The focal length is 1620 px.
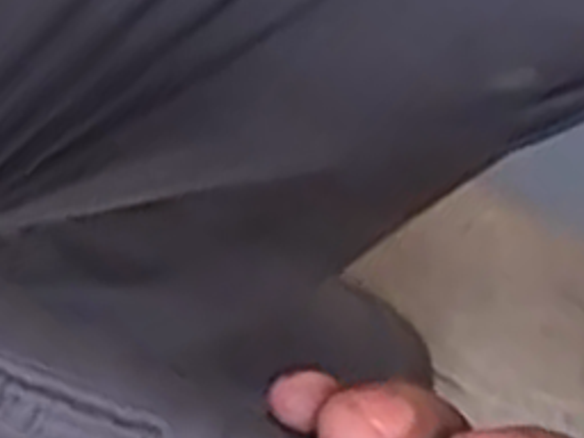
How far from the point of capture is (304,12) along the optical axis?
34.0 cm

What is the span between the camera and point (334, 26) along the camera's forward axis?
343mm

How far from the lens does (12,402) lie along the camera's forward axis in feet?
0.879

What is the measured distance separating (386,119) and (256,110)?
1.23 inches

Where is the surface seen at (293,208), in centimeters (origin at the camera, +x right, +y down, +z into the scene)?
(0.0, -0.3, 53.8)

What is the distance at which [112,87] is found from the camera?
36.0 centimetres

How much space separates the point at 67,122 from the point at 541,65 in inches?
4.17

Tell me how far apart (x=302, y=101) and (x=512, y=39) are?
0.048 m

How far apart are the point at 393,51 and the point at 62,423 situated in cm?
12.2

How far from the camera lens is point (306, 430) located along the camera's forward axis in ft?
0.939

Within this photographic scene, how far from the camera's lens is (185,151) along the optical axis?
384mm

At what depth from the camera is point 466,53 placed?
35.1cm

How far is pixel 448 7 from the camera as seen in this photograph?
0.338m

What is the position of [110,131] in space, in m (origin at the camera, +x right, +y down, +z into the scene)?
(-0.041, -0.020, 0.368)

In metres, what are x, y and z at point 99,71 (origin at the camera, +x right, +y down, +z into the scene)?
(-0.043, -0.033, 0.359)

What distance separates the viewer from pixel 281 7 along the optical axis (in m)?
0.340
